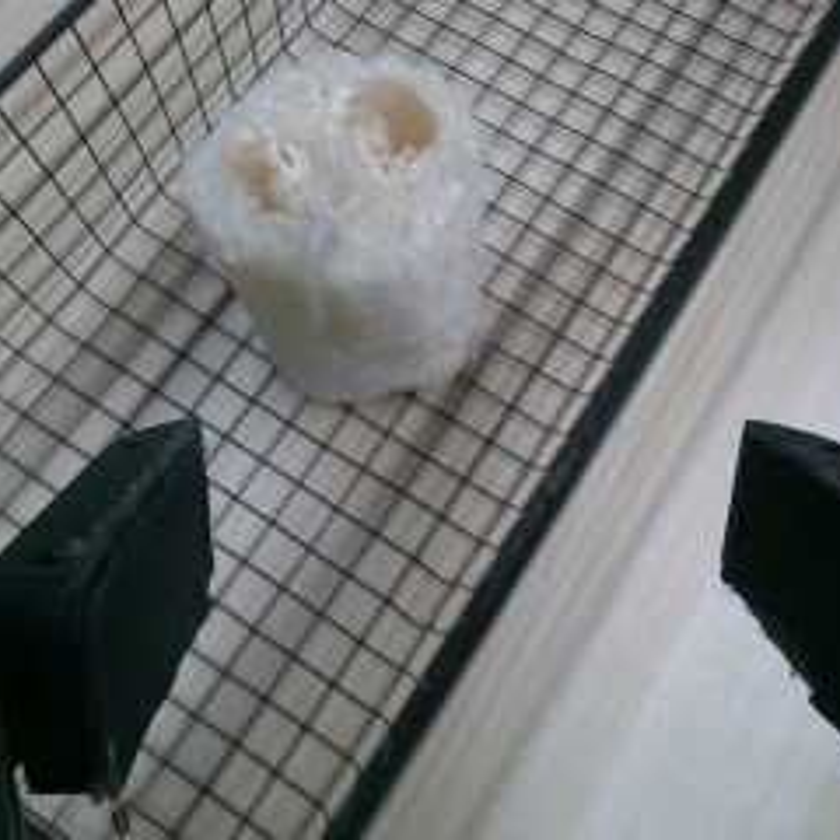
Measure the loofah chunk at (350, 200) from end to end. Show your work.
True size ≈ 8.3 cm
Endpoints: (270, 72), (456, 368)
Apparent size = sqrt((456 - 270)^2 + (368 - 72)^2) = 350 px
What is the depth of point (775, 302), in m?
0.23
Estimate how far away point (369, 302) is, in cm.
14.6
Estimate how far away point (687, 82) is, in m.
0.26
